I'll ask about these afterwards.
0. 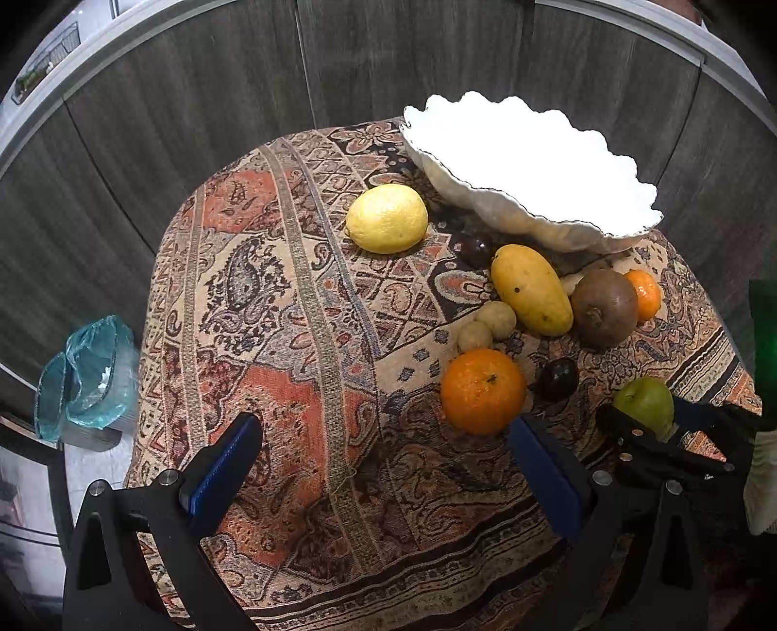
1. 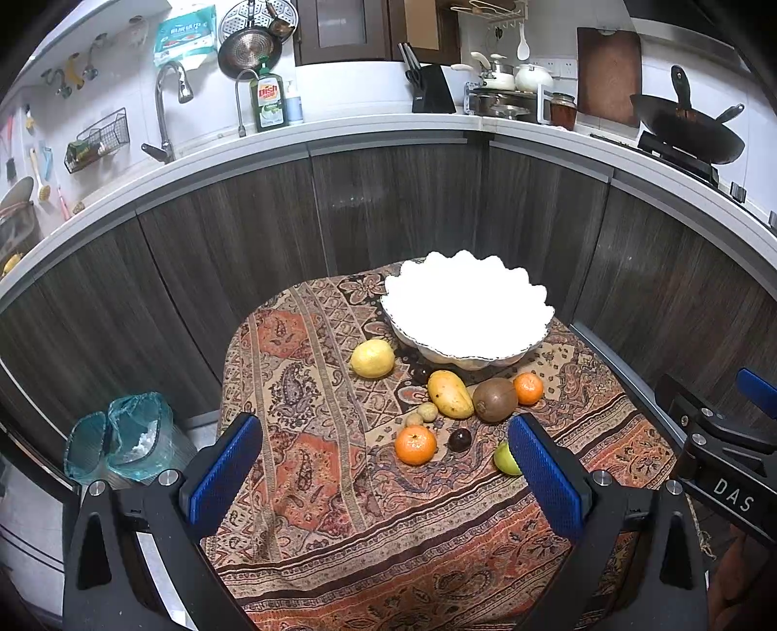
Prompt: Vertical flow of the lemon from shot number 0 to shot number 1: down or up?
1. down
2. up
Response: 1. down

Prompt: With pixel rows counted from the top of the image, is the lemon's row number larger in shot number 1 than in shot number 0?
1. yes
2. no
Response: 1. yes

